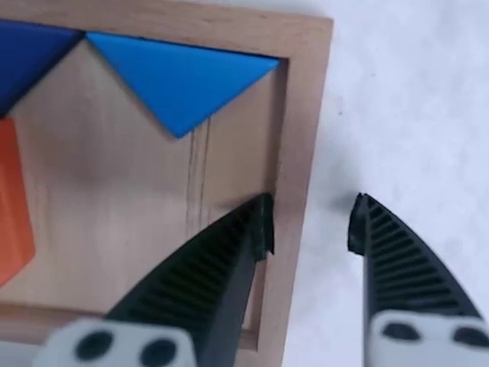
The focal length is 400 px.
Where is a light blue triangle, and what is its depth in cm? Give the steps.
Position in the image: (184, 82)
Edges: (170, 131), (182, 45)
Size in pixels = sqrt((182 - 170)^2 + (131 - 45)^2) = 87 px
True size ≈ 2.3 cm
Distance from the camera = focal length * true size / size in pixels = 400 * 2.3 / 87 = 10.6 cm
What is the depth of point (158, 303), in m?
0.084
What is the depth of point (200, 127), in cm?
11.3
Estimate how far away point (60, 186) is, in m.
0.123
